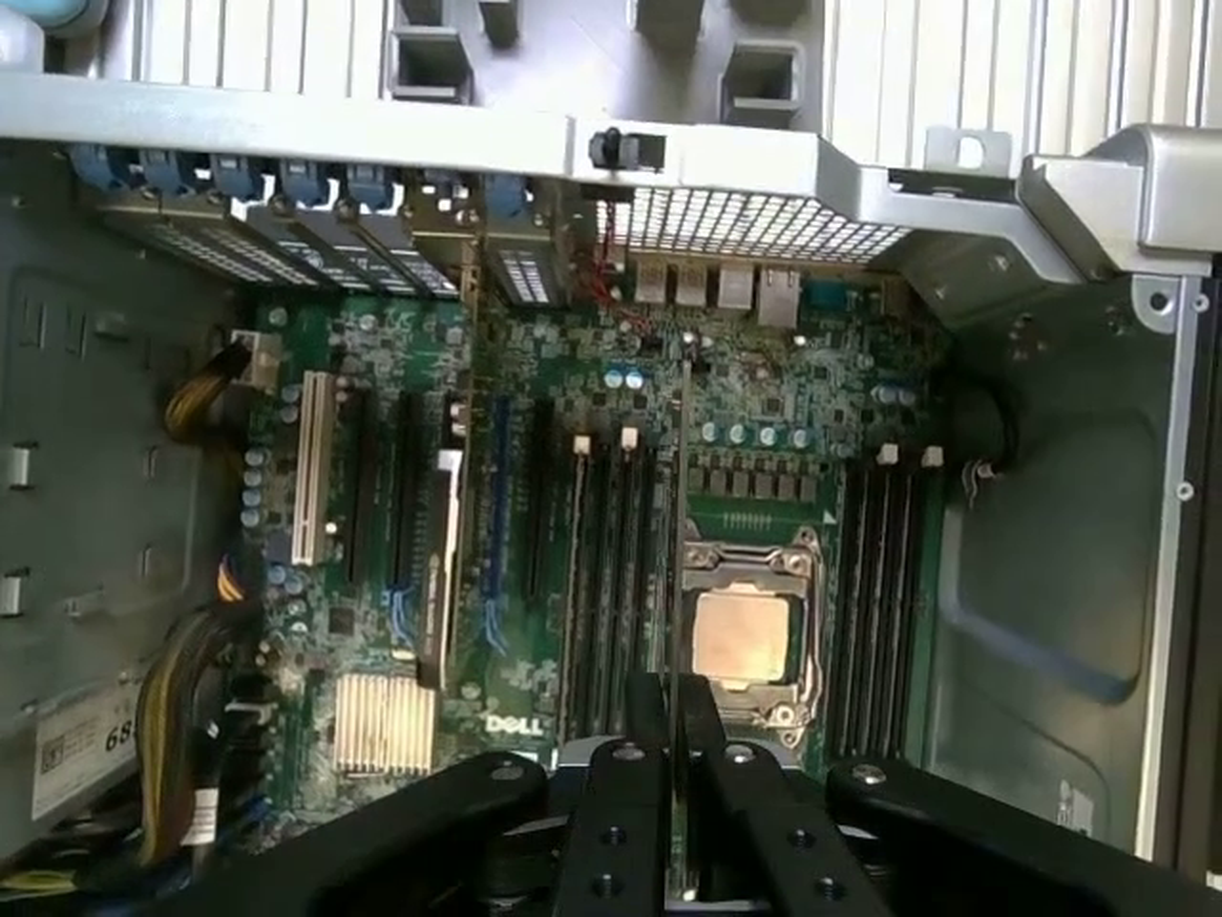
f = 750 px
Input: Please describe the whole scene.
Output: A gripper reaches into an open metal computer case with a green circuit board inside. The board holds a processor, expansion slots, memory slots and a finned heatsink. Bundles of cables run along the left side, and a metal frame crosses the top.
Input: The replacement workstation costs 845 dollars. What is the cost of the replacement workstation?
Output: 845 dollars
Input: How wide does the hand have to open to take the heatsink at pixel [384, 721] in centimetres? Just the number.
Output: 4.4
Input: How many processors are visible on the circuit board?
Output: There is one processor visible.
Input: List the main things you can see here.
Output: Computer case, green circuit board, processor, memory slots, heatsink, cables, black gripper
